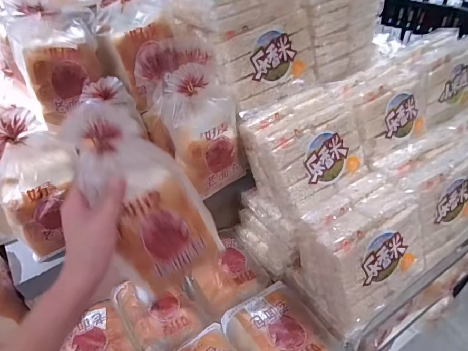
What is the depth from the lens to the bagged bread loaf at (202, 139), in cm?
65.0
